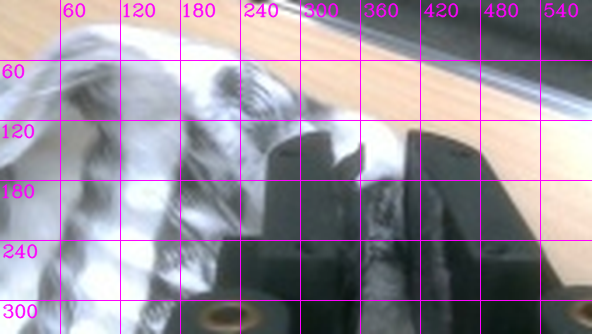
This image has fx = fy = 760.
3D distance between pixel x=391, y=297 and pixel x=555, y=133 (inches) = 13
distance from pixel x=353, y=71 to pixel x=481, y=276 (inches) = 15
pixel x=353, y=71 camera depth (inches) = 17
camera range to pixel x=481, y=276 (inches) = 3
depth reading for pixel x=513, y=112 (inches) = 16
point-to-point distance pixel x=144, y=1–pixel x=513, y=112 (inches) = 10
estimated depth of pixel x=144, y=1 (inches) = 20
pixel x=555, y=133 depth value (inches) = 15
